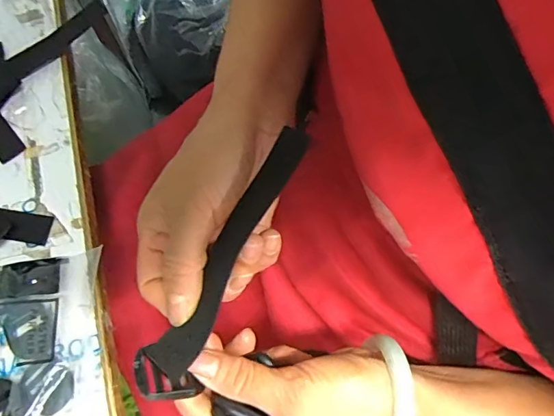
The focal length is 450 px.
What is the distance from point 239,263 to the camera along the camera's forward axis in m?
0.227

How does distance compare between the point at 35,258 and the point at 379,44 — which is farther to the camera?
the point at 35,258

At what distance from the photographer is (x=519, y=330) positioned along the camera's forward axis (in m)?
0.215

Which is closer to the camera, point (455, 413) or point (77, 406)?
point (455, 413)

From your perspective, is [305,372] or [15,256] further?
[15,256]

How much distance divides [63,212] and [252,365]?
0.212 m

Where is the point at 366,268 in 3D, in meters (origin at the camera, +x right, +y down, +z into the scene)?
(0.061, 0.041, 0.304)

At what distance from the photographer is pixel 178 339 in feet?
0.773

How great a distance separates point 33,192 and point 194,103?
0.579ft

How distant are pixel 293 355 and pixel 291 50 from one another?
0.632ft

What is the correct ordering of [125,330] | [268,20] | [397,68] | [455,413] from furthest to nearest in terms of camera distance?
[125,330] > [268,20] > [455,413] > [397,68]

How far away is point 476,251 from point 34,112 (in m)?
0.365

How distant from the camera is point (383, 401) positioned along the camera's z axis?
0.239 metres

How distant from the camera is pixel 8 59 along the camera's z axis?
1.299 ft

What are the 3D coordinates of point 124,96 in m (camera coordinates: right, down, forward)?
(-0.245, -0.179, 0.714)

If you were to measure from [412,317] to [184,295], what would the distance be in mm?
155

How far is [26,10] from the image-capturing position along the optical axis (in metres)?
0.421

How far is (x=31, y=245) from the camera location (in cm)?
34.9

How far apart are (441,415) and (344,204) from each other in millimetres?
134

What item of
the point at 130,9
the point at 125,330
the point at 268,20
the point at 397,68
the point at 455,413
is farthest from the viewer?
the point at 130,9

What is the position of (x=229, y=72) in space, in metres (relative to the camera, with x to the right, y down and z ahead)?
(-0.028, -0.079, 0.260)

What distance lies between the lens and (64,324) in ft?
1.077

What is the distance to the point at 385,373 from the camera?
0.244 meters
